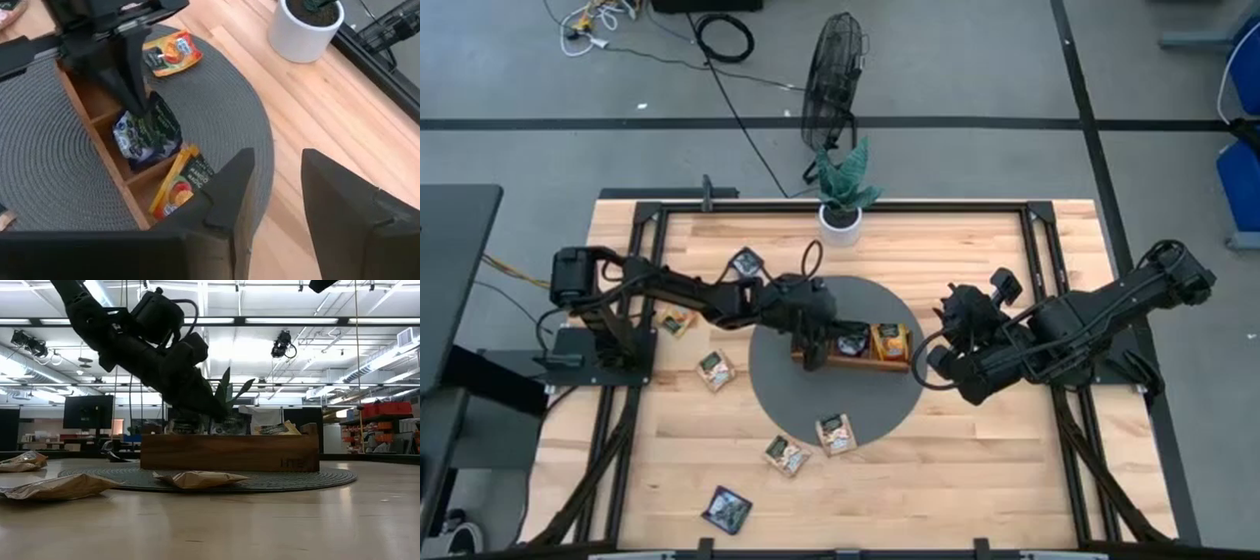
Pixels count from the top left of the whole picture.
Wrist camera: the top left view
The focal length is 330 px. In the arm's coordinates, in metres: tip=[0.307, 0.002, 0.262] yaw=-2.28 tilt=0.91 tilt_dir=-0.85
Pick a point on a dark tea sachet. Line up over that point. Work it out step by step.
Dark tea sachet: pixel (146, 129)
Spot straight below the gripper: (212, 257)
Error right in the image ≈ -0.081 m
Error up in the image ≈ 0.114 m
Image right, in the arm's axes = (cos(yaw), sin(yaw)) = (cos(-2.28), sin(-2.28)) = (-0.651, -0.759)
Image up, in the arm's axes = (-sin(yaw), cos(yaw)) = (0.759, -0.651)
Move = error right × image right + error up × image up = -0.081 × (-0.651, -0.759) + 0.114 × (0.759, -0.651) = (0.139, -0.013) m
Target = tip + move = (0.307, 0.002) + (0.139, -0.013) = (0.446, -0.011) m
Length of the move = √(0.139² + (-0.013)²) = 0.140 m
Already lined up (within 0.02 m)? 0.140 ≥ 0.02, so no
